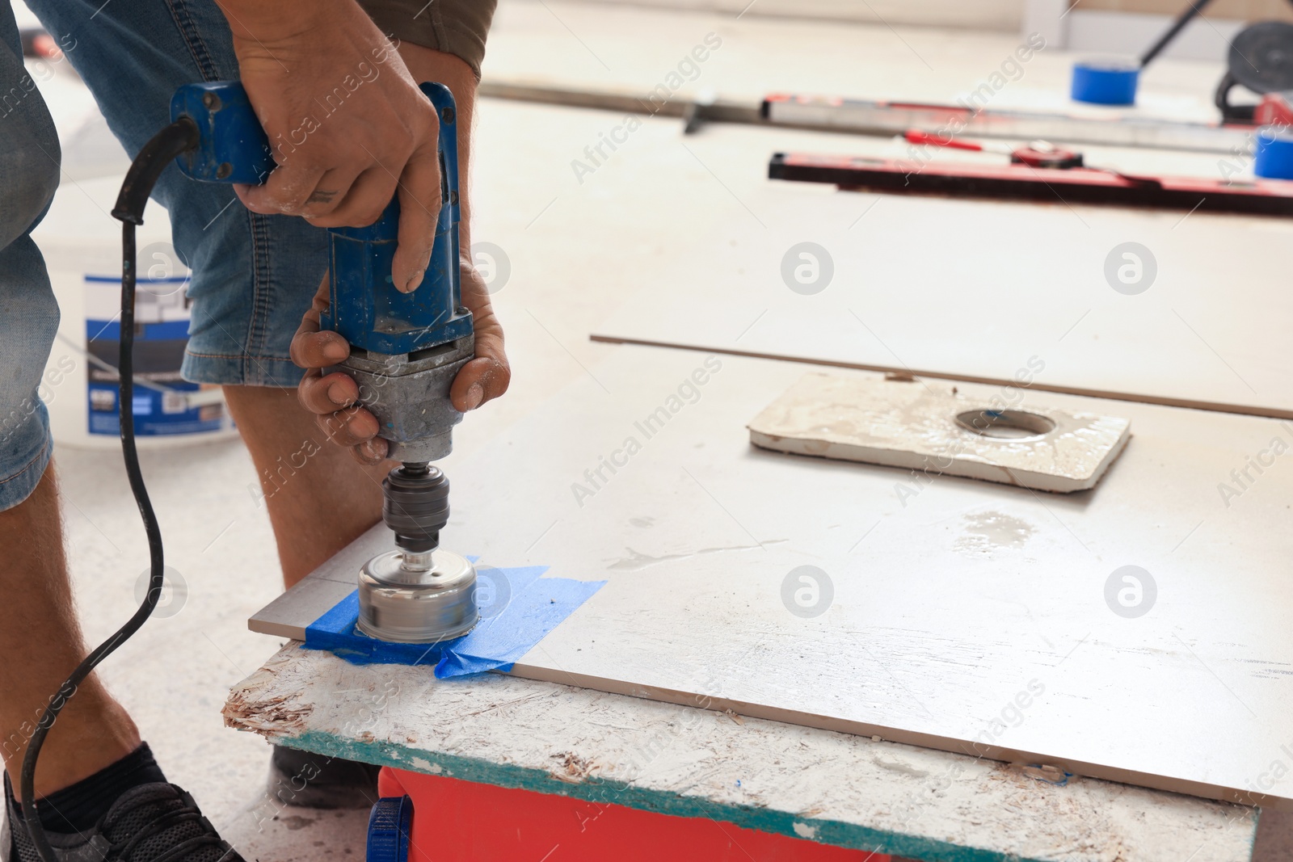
camera to the blue drill housing distance pls
Options: 1.13 metres | 3.78 metres | 2.07 metres
1.13 metres

camera to point (659,677) distance pls
Options: 0.58 metres | 1.19 metres
1.19 metres

camera to the grey sneaker located at (321,780) distance pls
Options: 3.17 metres | 0.66 metres | 1.44 metres
1.44 metres

camera to point (524,669) distance pls
Options: 1.78 metres | 1.20 metres | 2.64 metres
1.20 metres

camera to point (306,447) distance pls
Options: 4.57 metres | 2.11 metres | 3.10 metres | 1.43 metres
1.43 metres

camera to point (1182,404) distance pls
Options: 1.63 metres | 6.93 metres | 3.36 metres
1.63 metres

